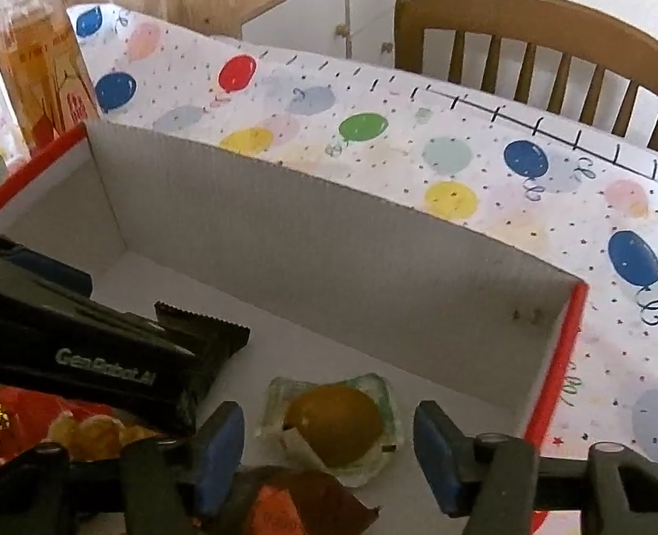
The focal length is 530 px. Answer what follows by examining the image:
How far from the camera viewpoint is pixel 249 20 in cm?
59.3

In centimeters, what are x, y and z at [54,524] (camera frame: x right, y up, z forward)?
(-3.8, -3.5, 6.0)

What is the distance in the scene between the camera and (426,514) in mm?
221

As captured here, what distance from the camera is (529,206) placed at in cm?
36.6

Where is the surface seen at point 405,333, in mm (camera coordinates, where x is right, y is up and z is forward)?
(37, -32, 254)

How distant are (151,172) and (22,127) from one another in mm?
177

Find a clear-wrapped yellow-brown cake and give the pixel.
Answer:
(330, 423)

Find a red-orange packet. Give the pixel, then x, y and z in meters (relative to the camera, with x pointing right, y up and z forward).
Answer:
[2,423], at (-0.144, -0.067, 0.194)

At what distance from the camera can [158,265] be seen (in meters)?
0.333

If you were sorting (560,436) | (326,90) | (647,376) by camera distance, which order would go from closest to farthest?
1. (560,436)
2. (647,376)
3. (326,90)

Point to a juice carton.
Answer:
(40, 76)

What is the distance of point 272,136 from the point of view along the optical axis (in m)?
0.434

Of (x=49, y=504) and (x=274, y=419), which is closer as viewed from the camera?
(x=49, y=504)

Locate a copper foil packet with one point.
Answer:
(293, 516)

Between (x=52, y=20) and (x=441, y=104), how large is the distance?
32.7 centimetres

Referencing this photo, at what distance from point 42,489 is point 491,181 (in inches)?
14.66

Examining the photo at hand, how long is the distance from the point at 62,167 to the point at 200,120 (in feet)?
0.679

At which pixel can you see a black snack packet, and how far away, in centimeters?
[207, 340], 26.6 centimeters

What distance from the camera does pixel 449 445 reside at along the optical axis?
0.095 meters

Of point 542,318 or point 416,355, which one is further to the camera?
point 416,355

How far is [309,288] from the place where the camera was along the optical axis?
0.882 ft

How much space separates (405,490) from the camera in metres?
0.231
